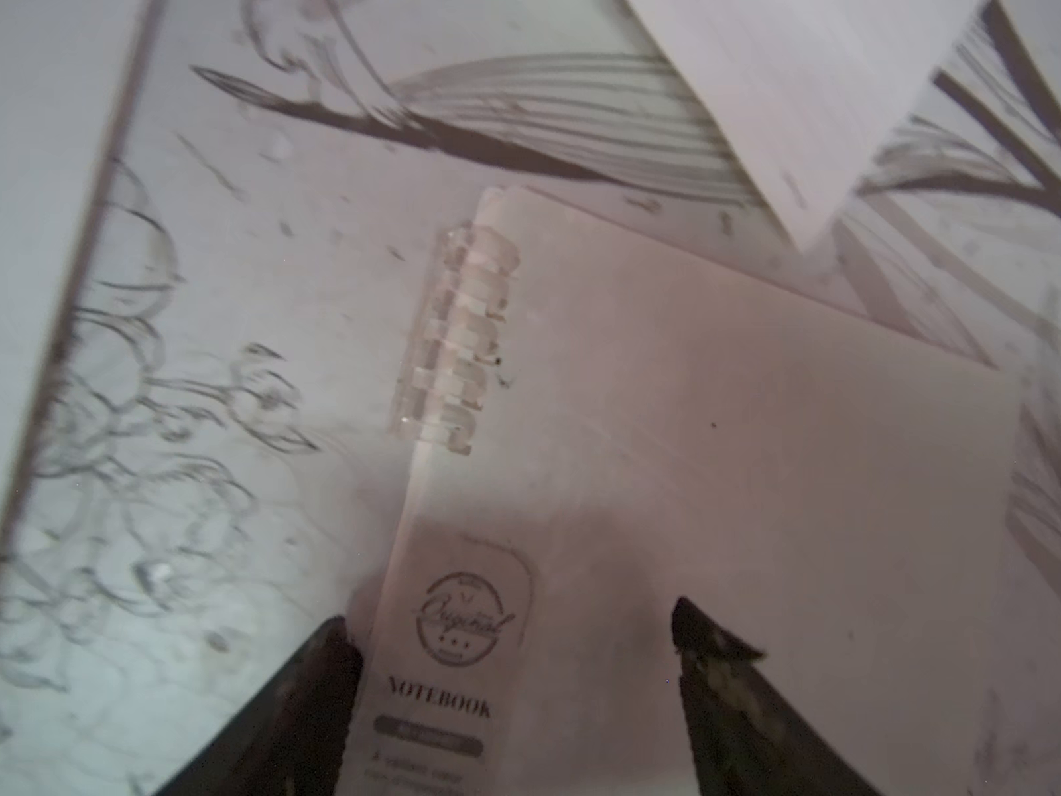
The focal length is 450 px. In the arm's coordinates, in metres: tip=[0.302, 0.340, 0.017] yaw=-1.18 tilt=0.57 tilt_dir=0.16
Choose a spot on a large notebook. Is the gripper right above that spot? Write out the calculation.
Large notebook: at (675, 432)
Going straight down, the gripper lands at: (513, 630)
Offset right in the image ≈ 0.040 m
Offset up in the image ≈ 0.043 m
Image right, in the arm's axes = (cos(yaw), sin(yaw)) = (cos(-1.18), sin(-1.18)) = (0.381, -0.925)
Image up, in the arm's axes = (-sin(yaw), cos(yaw)) = (0.925, 0.381)
Move = offset right × image right + offset up × image up = 0.040 × (0.381, -0.925) + 0.043 × (0.925, 0.381) = (0.055, -0.021) m
Goal = tip + move = (0.302, 0.340) + (0.055, -0.021) = (0.357, 0.319) m
Distance to move = √(0.055² + (-0.021)²) = 0.059 m
Lined up (within 0.02 m)? 0.059 ≥ 0.02, so no
